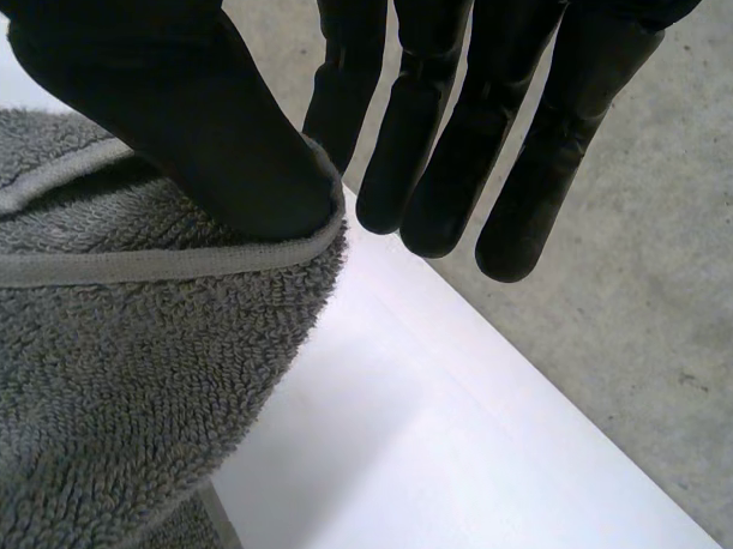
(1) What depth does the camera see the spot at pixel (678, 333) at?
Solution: 0.492 m
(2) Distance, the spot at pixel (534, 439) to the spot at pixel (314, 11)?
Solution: 0.602 m
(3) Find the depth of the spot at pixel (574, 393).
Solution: 0.550 m
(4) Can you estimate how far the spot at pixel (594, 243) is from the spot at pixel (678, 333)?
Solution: 0.124 m
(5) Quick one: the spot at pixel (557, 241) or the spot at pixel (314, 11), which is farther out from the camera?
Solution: The spot at pixel (314, 11)
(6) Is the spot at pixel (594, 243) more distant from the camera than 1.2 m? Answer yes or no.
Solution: No
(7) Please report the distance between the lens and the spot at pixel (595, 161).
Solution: 0.505 m
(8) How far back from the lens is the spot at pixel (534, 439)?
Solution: 0.461 m
